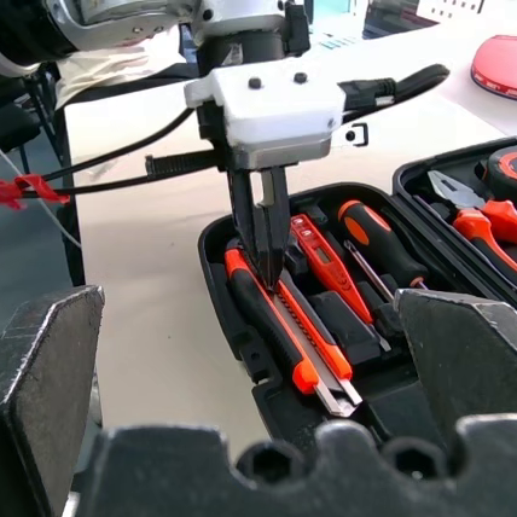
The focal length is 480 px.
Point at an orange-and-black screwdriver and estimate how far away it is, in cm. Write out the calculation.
Location: (371, 234)
Opposite edges: (366, 257), (394, 233)
Span in pixels = √((394 − 366)² + (257 − 233)²) = 37 px
Actual span ≈ 2.4 cm
Depth = focal length × actual span ÷ span in pixels = 480 × 2.4 ÷ 37 = 31.1 cm
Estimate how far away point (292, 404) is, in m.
0.239
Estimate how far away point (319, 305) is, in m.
0.277
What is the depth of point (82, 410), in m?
0.085
